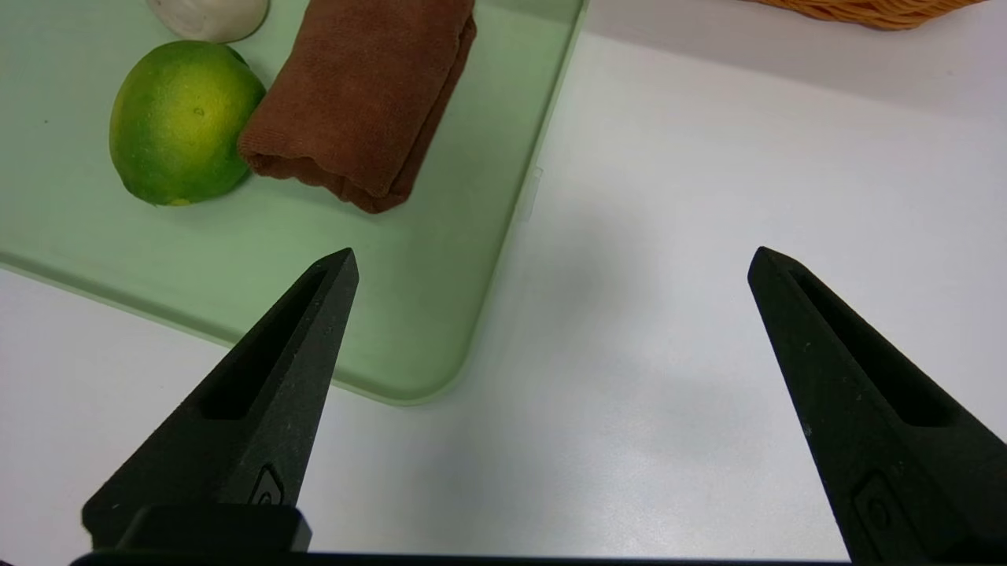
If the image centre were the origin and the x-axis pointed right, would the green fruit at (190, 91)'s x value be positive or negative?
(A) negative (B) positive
(A)
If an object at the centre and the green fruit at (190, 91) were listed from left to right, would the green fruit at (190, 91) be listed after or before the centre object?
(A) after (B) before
(B)
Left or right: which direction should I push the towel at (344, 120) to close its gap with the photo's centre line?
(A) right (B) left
(A)
